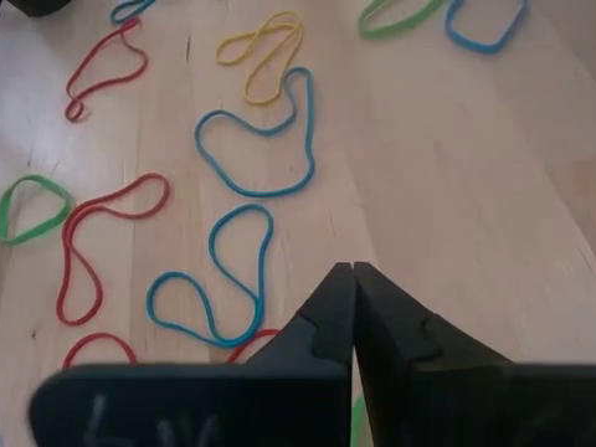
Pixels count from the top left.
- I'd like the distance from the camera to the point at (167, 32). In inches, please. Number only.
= 13.6
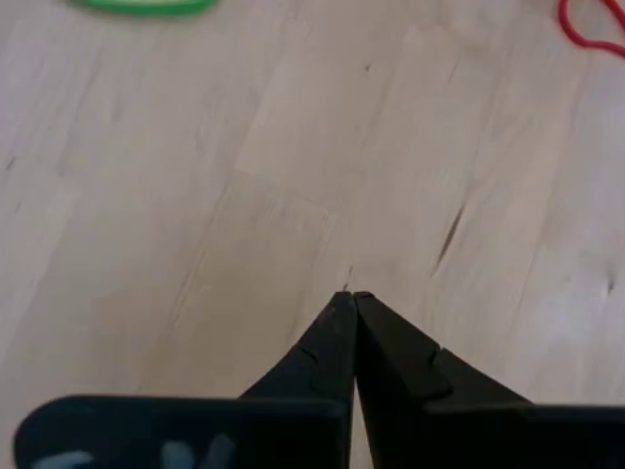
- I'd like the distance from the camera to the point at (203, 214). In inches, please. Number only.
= 6.3
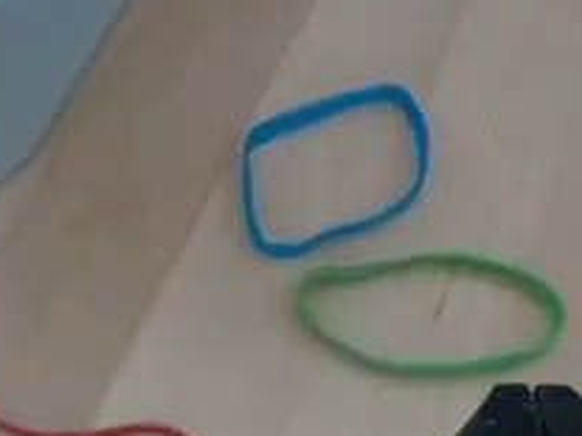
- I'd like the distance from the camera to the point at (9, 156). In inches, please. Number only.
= 10.7
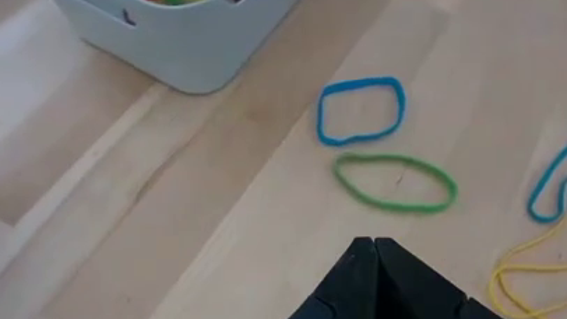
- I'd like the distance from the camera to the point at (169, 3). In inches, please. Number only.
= 12.8
